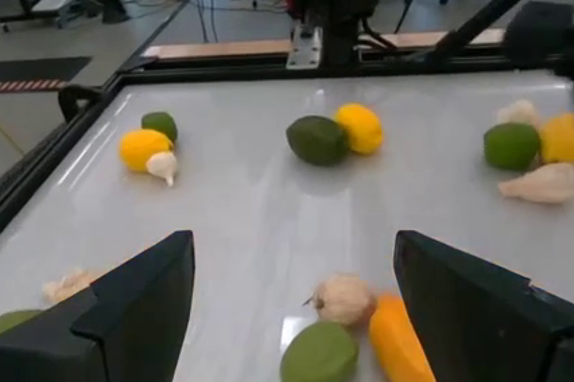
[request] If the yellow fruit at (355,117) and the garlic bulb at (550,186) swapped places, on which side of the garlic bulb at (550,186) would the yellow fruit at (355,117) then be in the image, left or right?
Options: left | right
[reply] right
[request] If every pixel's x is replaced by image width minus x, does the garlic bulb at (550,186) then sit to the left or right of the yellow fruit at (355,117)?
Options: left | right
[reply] left
